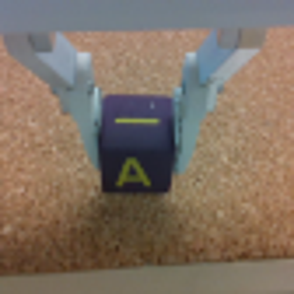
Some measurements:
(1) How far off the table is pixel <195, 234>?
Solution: 0.000m
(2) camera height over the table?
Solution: 0.170m
